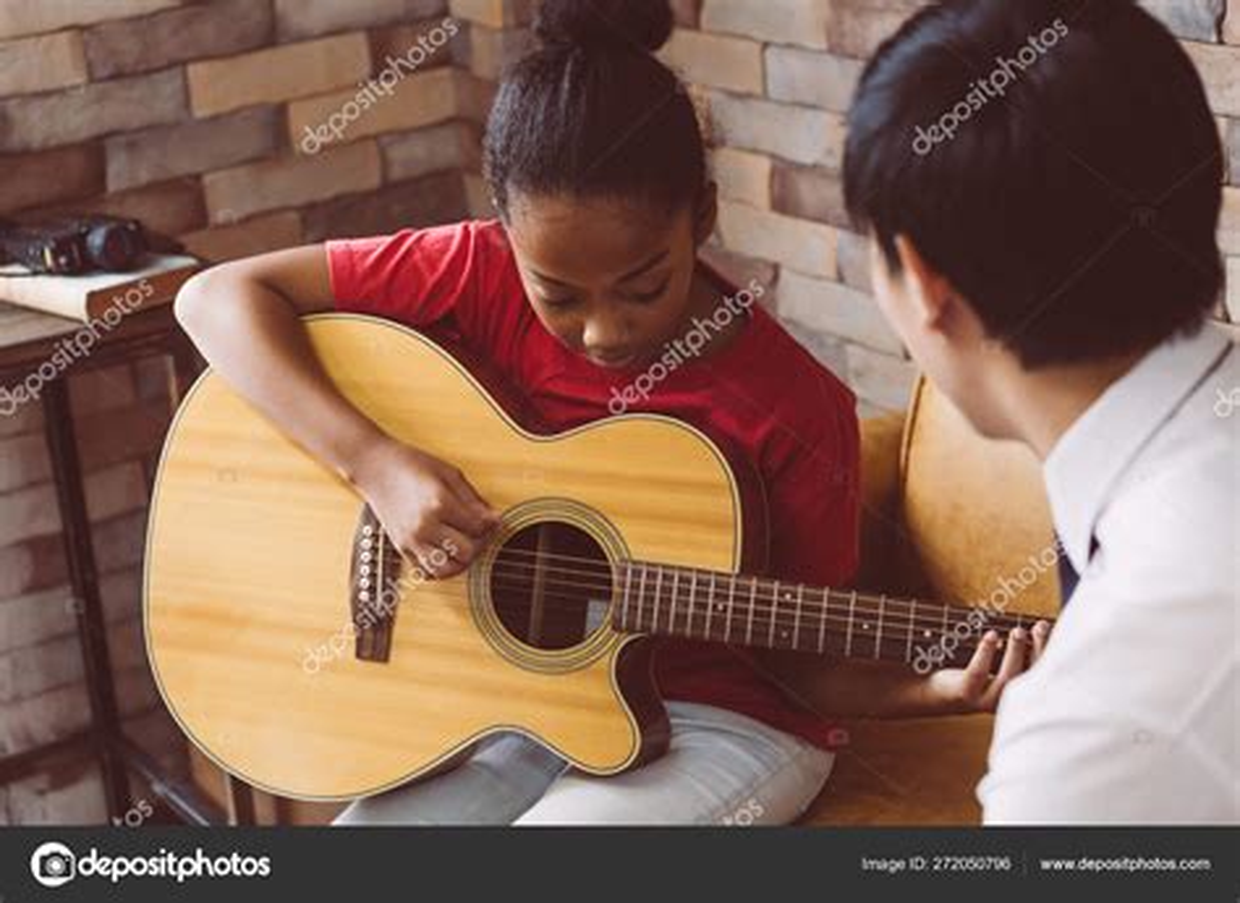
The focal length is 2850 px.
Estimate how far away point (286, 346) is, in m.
2.56
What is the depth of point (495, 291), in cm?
256.7
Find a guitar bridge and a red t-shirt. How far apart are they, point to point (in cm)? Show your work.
Guitar bridge: pixel (372, 590), depth ≈ 251.7 cm
Red t-shirt: pixel (694, 391), depth ≈ 247.3 cm
Offset across the image ≈ 33.2 cm
Depth offset = 251.7 − 247.3 = 4.4 cm
Straight-line distance = √(offset across the image² + depth offset²) = √(33.2² + 4.4²) = 33.5 cm
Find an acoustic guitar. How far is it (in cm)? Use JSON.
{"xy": [482, 637], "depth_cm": 247.2}
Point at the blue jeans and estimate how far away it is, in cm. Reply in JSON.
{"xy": [637, 796], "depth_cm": 239.9}
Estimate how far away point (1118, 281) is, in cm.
197.6
